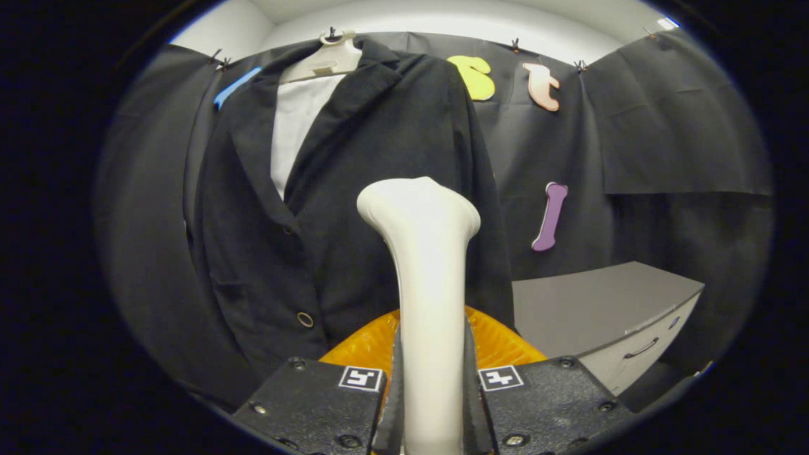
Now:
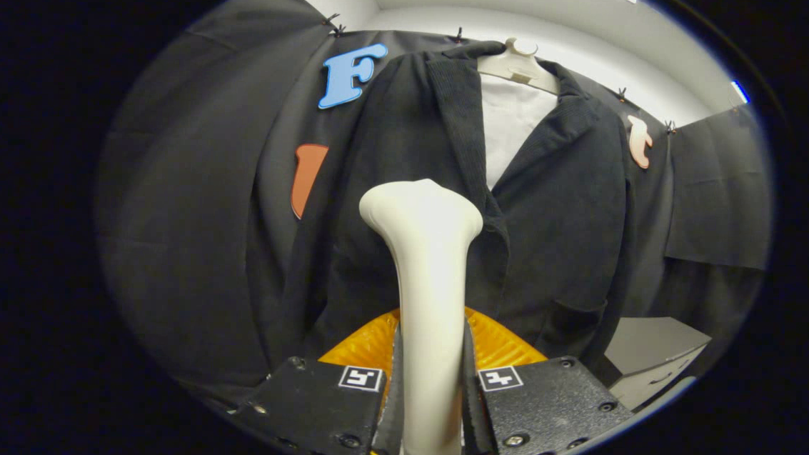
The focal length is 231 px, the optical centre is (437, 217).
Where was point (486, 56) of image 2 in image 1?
[294, 64]
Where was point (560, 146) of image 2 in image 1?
[336, 127]
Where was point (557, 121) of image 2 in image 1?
[331, 104]
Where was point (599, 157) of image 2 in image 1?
[401, 119]
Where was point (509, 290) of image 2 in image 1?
[320, 283]
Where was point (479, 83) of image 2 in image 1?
[275, 96]
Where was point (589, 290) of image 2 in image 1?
hidden
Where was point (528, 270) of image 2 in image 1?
[329, 261]
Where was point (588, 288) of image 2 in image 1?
hidden
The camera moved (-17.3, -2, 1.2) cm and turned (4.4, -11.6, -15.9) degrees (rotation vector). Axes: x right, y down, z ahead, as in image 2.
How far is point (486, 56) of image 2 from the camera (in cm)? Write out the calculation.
In image 1: (294, 64)
Lens distortion: too large to triangulate
Depth ≈ 27.5 cm
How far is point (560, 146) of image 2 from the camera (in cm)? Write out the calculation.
In image 1: (336, 127)
Lens distortion: too large to triangulate
Depth ≈ 22.7 cm
